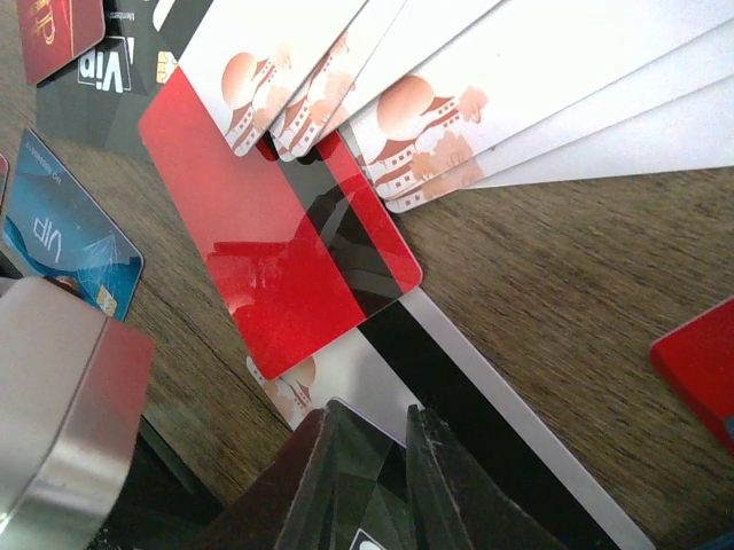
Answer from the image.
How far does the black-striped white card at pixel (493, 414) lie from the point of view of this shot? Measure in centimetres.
Maybe 8.9 cm.
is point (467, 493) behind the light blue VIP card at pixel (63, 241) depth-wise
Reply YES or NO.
NO
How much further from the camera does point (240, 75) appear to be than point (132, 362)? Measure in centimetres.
I'd say 3.1 cm.
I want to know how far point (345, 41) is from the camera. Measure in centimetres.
About 9.1 cm.
